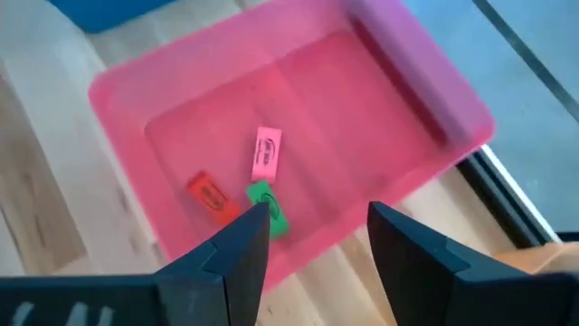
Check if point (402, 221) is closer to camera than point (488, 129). Yep.
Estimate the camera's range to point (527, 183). About 1.244 metres.
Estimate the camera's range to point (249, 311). About 0.076 metres.
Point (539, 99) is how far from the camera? About 1.370 metres.
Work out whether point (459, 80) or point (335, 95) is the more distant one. Point (335, 95).
